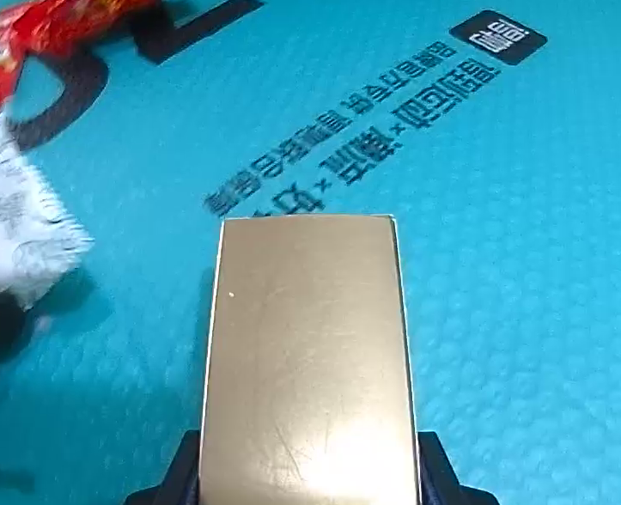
Operator: Compute the depth of the gold box at 310,406 in camera coordinates. A rough figure will do. Tell me briefly.
Robot: Around 10 centimetres.
Operator: Is the spot at pixel 222,26 farther from the camera than the spot at pixel 436,240, or is it the other way around? Answer in a sentence.
Robot: The spot at pixel 222,26, it's more distant.
Operator: How far into the scene is the spot at pixel 413,434, counting from the camera? A rough figure will do. Tell me briefly.
Robot: Roughly 9 centimetres from the viewpoint.
Operator: Find out if the spot at pixel 471,95 is farther than 8.9 centimetres from the camera
Robot: Yep.
Operator: Under 8 centimetres from the camera, the spot at pixel 573,135?
Robot: Nope.
Operator: Distance of the spot at pixel 166,393 from the lens? A rough figure will do. Tell me briefly.
Robot: Approximately 15 centimetres.
Operator: How far is the spot at pixel 529,0 from me, looking through this camera? A rough figure will do. Tell me briefly.
Robot: Somewhere near 25 centimetres.
Operator: Based on this photo, what's the distance between the gold box at 310,406 and the spot at pixel 166,393? A rough figure will do. Tell me briefly.
Robot: 7 centimetres
